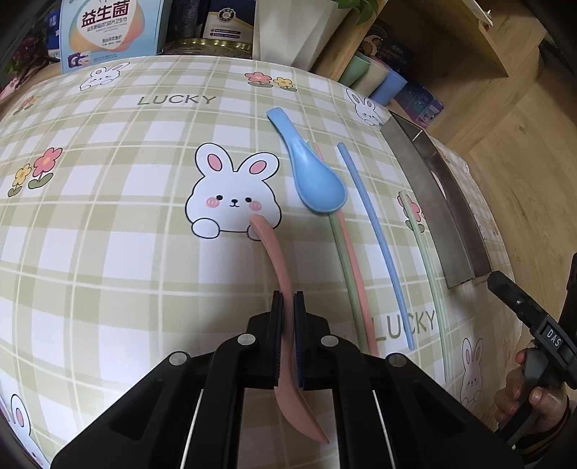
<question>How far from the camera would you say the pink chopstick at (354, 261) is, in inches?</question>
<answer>about 7 inches</answer>
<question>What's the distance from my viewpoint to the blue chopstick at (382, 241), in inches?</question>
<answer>about 7 inches</answer>
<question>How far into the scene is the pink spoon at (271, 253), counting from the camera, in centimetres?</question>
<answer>about 15 centimetres</answer>
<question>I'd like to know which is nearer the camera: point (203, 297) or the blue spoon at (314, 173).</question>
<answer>point (203, 297)</answer>
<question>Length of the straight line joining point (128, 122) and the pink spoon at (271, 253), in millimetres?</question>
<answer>about 194 millimetres</answer>
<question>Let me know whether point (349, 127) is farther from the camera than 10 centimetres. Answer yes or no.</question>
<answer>yes</answer>
